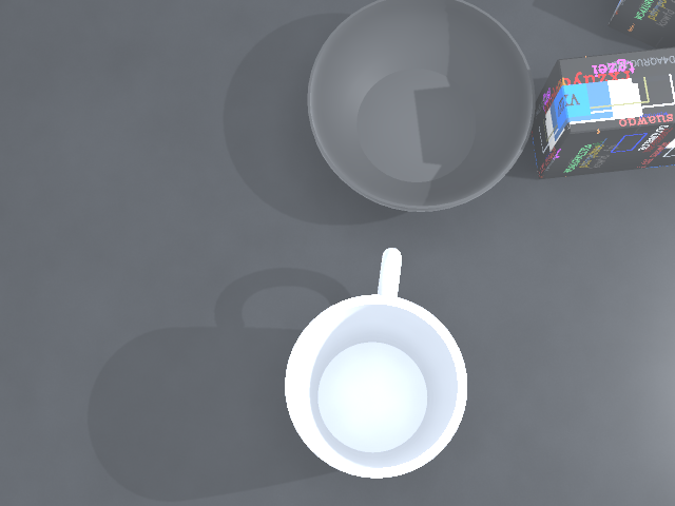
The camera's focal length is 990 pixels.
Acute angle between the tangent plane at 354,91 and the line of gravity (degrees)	49
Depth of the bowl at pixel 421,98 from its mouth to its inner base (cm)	5
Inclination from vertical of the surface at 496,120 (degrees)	44
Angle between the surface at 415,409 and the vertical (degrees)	90
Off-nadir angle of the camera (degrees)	11
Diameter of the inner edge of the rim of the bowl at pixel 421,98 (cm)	12
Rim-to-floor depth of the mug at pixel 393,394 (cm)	10
